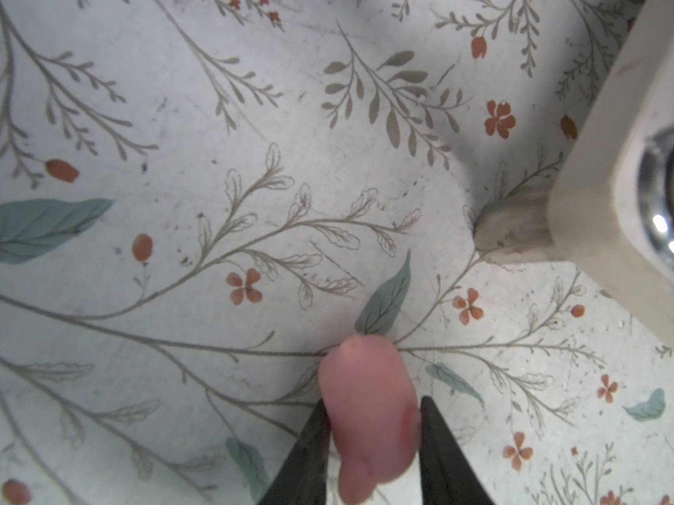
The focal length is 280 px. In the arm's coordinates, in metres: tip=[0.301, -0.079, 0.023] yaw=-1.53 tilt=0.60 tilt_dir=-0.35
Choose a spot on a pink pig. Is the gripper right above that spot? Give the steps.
Pink pig: pixel (364, 379)
Spot straight below the gripper: (372, 417)
Offset right in the picture ~ -0.004 m
Offset up in the picture ~ 0.014 m
Picture right, in the arm's axes = (cos(yaw), sin(yaw)) = (cos(-1.53), sin(-1.53)) = (0.041, -0.999)
Picture up, in the arm's axes = (-sin(yaw), cos(yaw)) = (0.999, 0.041)
Move = offset right * picture right + offset up * picture up = -0.004 * (0.041, -0.999) + 0.014 * (0.999, 0.041) = (0.014, 0.005) m
Target = tip + move = (0.301, -0.079) + (0.014, 0.005) = (0.315, -0.074) m
Distance to move = sqrt(0.014**2 + 0.005**2) = 0.015 m
Lined up (within 0.02 m)? 0.015 < 0.02, so yes
